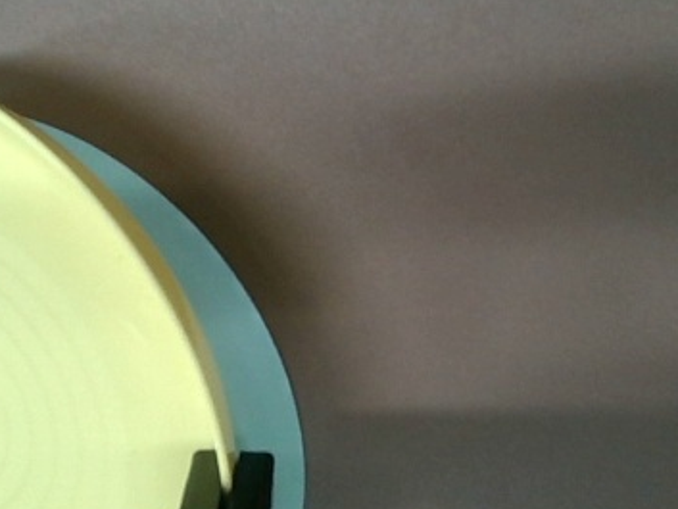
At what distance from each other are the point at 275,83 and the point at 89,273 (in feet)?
0.20

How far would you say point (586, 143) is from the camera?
0.15 meters

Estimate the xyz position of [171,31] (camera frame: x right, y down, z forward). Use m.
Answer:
(-0.037, -0.050, 0.163)

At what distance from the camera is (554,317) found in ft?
0.54

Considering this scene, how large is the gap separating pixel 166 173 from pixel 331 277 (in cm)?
4.6

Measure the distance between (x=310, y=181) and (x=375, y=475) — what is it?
0.08m

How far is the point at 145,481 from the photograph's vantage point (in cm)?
17.6

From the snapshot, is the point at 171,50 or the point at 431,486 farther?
the point at 431,486

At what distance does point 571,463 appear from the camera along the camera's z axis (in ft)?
0.57

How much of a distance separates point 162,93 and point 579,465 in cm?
12.7

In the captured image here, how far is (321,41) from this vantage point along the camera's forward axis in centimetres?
15.6

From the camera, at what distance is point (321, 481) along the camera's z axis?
0.629 feet

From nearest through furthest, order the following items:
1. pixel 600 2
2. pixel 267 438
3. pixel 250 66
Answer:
pixel 600 2 → pixel 250 66 → pixel 267 438

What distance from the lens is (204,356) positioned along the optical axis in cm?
14.7

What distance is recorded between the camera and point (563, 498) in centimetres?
17.7

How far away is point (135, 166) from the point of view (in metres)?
0.18

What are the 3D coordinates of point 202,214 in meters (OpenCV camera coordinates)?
(-0.033, -0.010, 0.176)

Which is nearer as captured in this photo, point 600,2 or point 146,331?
point 600,2

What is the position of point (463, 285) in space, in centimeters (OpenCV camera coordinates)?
(2.7, 0.7, 16.5)

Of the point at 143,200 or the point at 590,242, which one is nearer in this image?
the point at 590,242

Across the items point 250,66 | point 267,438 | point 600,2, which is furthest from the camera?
point 267,438

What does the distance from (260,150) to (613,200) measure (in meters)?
0.07
